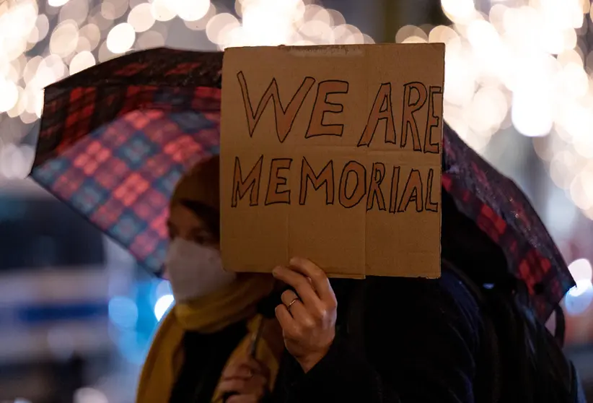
The true width of the white face mask seen at 195,269 is 0.4 feet.
The estimated depth of the white face mask seen at 195,269 from the camera is 4.6 feet.
